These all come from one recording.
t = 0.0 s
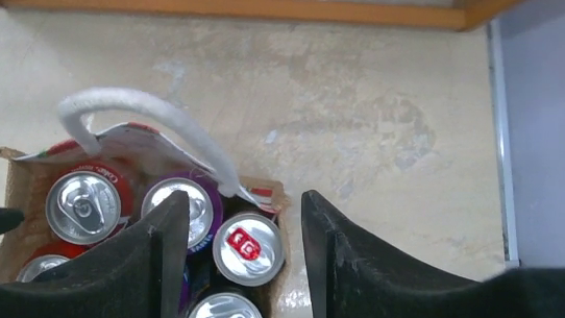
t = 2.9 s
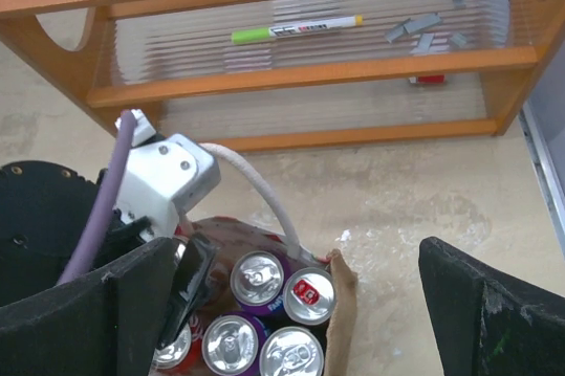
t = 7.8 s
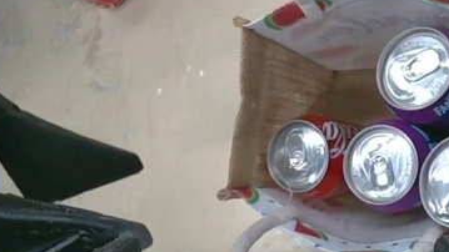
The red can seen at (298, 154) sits 8.7in from the gripper's fingertips.
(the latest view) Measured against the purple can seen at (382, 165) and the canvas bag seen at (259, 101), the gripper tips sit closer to the purple can.
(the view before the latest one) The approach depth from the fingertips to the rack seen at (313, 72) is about 11.2in.
